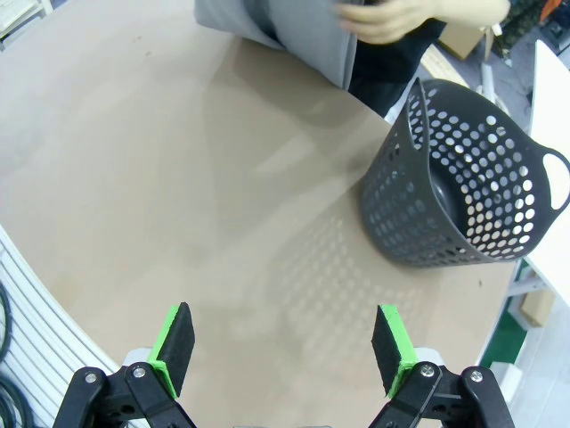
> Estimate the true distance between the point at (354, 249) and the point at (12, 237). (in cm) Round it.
54 centimeters
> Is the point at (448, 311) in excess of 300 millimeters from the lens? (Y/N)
Y
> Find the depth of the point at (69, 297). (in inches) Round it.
15 inches
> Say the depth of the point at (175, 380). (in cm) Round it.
10 centimeters
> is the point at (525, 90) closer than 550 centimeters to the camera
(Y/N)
Y
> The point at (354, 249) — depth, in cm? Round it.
48 centimeters
